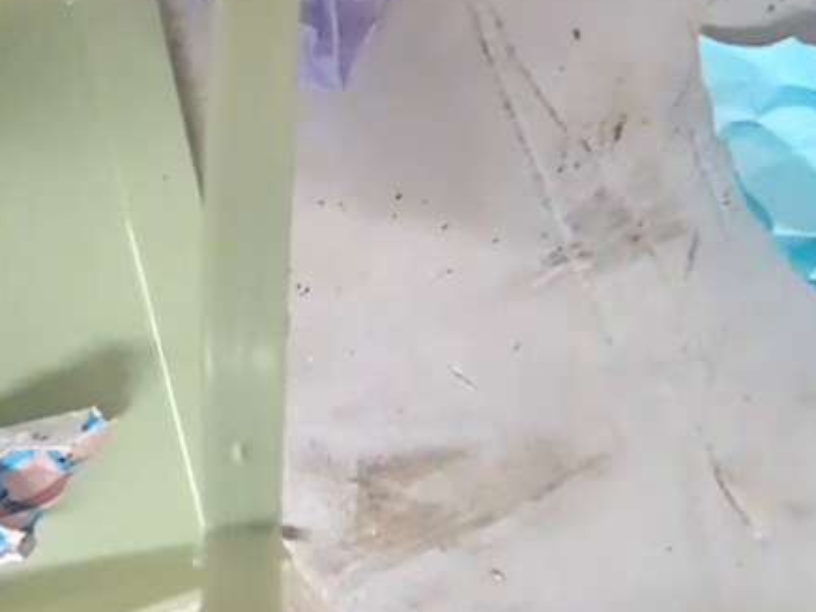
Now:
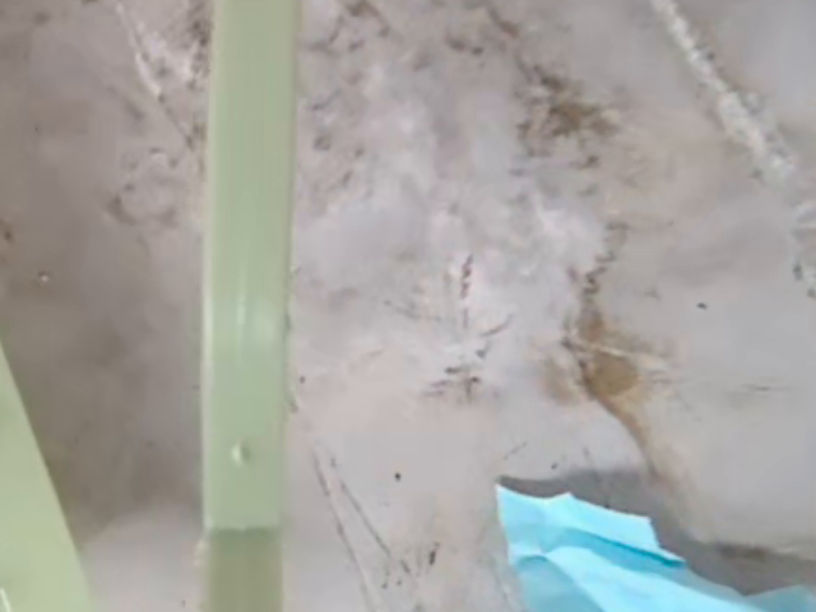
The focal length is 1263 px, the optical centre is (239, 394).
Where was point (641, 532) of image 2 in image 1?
out of view
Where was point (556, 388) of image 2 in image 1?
out of view
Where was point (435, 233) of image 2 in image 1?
out of view
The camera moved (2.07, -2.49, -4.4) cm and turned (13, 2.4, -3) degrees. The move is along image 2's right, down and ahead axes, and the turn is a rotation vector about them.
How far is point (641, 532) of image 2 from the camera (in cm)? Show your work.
Same point in image 1: out of view, so can't triangulate
Estimated depth ≈ 30.4 cm
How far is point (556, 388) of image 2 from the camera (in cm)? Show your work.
Same point in image 1: out of view, so can't triangulate
Estimated depth ≈ 31.5 cm
